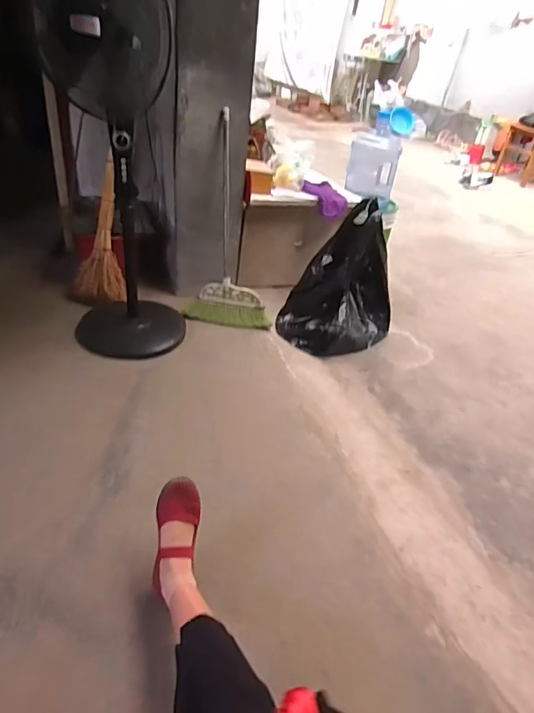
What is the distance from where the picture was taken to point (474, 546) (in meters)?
1.22

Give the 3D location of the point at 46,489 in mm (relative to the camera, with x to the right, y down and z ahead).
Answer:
(-578, 348, 1227)

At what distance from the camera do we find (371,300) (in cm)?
199.8

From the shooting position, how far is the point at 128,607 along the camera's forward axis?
0.98 meters

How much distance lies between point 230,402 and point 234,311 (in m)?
0.52

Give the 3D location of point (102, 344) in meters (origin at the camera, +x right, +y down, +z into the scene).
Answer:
(-0.648, -0.048, 1.841)

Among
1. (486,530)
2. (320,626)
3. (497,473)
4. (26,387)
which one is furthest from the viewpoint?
(26,387)

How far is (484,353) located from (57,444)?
5.652 ft

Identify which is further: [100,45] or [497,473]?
[497,473]

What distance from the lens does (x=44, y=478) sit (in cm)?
126.4

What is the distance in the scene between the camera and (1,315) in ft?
6.64

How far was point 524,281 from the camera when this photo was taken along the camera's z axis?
2.47 m

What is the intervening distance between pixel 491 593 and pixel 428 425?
586 mm

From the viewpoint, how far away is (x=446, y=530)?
4.076 feet

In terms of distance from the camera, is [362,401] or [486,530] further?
[362,401]

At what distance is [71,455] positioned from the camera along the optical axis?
1.34 metres

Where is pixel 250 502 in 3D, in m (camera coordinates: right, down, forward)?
(-0.041, 0.371, 1.197)

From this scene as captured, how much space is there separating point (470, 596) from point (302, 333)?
110.6cm

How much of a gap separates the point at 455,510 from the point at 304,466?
430mm

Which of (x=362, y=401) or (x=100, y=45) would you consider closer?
(x=100, y=45)

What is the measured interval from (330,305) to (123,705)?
4.818ft

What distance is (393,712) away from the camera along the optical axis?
0.87 m

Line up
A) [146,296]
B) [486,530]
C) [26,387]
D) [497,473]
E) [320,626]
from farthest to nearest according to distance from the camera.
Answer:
[146,296], [26,387], [497,473], [486,530], [320,626]
